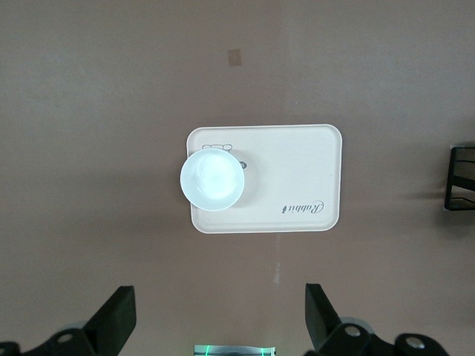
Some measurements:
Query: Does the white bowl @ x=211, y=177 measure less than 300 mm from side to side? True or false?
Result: True.
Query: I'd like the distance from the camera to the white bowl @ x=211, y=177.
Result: 572 mm.
